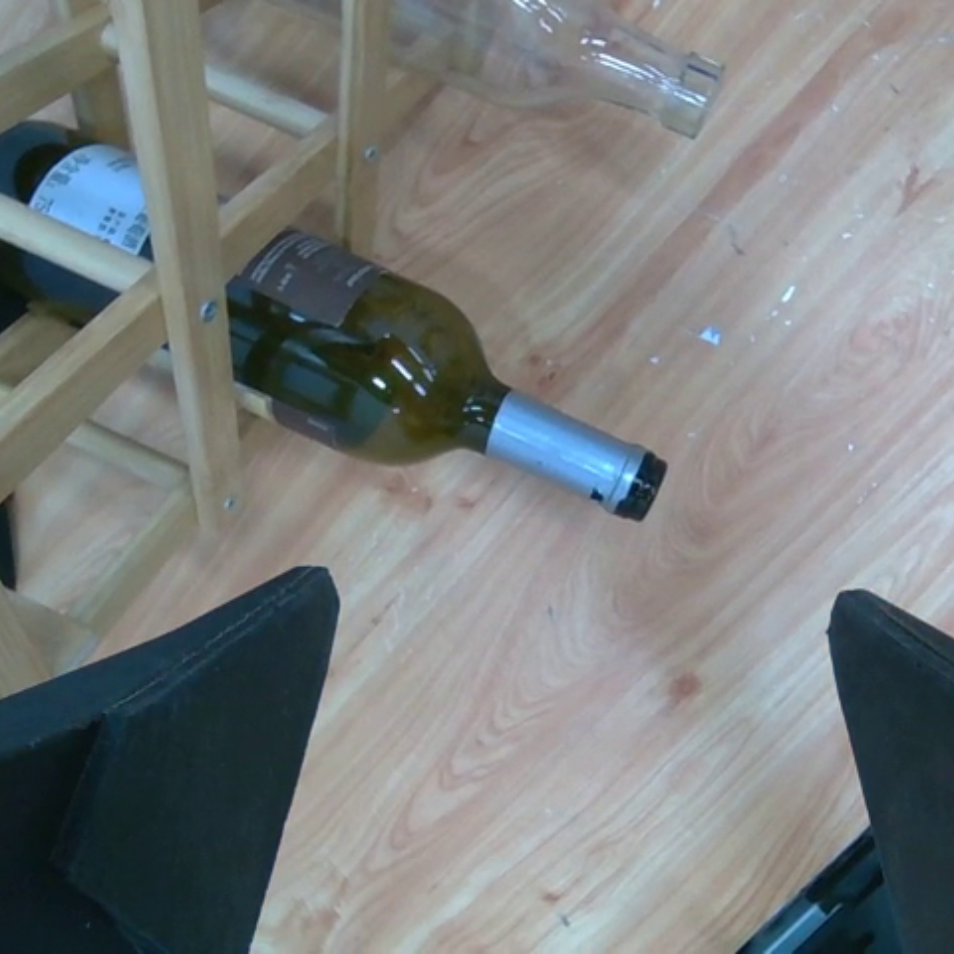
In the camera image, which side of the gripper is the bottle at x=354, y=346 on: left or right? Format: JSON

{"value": "left"}

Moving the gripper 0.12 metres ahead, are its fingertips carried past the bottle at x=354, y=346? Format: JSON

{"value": false}

